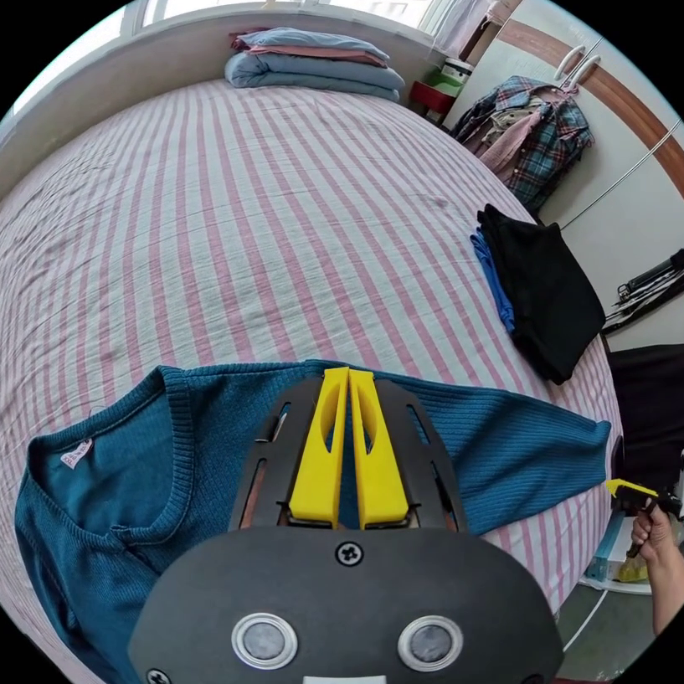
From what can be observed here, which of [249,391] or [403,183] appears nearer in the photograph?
[249,391]

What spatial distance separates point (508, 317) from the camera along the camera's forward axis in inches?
12.55

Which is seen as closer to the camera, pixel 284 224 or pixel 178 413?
pixel 178 413

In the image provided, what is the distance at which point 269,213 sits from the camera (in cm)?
29.9

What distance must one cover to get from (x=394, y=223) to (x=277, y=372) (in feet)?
0.947

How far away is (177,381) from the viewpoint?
0.583 ft

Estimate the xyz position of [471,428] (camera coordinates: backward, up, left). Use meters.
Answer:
(-0.229, -0.093, -0.147)

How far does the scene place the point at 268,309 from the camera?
25.1 cm

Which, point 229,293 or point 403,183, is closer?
point 229,293

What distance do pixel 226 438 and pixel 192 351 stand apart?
96mm

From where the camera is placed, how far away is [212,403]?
0.645 ft

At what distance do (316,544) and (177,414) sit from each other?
0.194 metres

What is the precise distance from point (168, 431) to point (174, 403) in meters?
0.034

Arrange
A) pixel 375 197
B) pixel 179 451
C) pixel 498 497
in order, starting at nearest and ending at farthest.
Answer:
pixel 179 451 < pixel 498 497 < pixel 375 197

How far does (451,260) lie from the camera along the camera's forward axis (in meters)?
0.347

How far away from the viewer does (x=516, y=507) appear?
0.680 ft

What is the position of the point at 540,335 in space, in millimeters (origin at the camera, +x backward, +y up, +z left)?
(-293, 20, -309)

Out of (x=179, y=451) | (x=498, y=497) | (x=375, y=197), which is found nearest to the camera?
(x=179, y=451)

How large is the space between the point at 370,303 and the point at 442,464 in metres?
0.229

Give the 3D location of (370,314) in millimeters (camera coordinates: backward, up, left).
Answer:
(-277, 33, -33)

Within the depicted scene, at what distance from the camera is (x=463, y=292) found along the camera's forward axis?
1.073 ft

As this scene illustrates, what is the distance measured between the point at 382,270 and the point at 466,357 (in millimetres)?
160

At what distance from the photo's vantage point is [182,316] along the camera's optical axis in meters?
0.224
